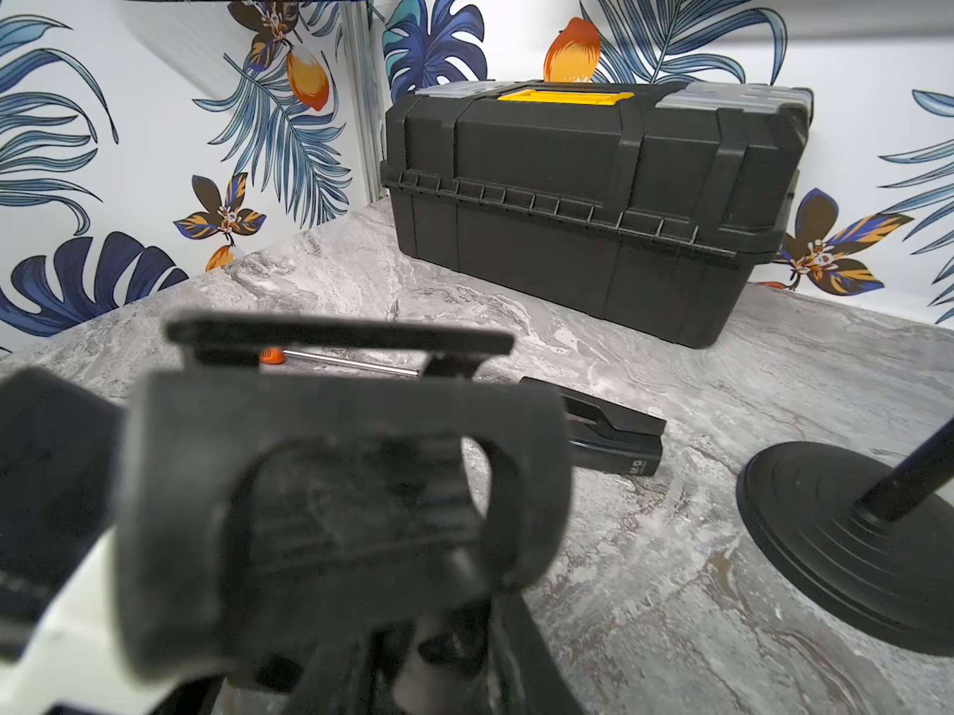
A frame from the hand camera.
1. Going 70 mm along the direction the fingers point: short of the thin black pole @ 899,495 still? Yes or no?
yes
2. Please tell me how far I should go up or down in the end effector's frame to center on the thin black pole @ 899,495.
71 mm down
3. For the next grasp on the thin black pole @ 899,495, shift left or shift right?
right
